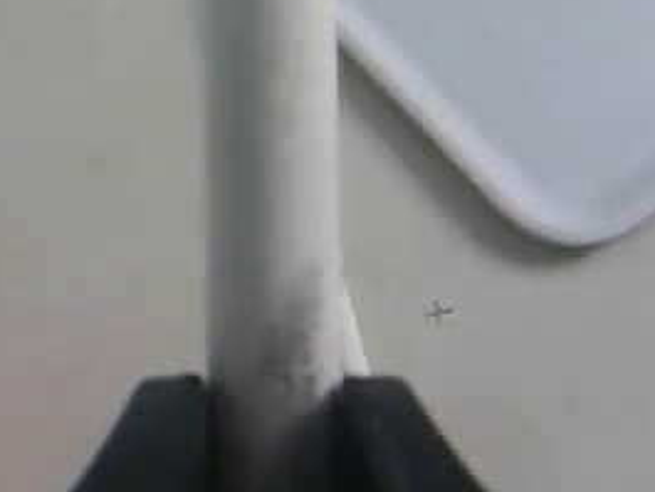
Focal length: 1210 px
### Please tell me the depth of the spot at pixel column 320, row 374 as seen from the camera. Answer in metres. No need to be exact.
0.11

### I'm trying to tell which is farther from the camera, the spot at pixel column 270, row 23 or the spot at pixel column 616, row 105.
spot at pixel column 616, row 105

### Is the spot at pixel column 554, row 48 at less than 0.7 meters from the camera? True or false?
True

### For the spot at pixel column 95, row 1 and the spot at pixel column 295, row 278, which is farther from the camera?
spot at pixel column 95, row 1

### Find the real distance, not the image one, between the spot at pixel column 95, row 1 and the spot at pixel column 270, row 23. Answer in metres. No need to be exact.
0.38

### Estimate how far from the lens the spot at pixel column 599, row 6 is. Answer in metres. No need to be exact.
0.48

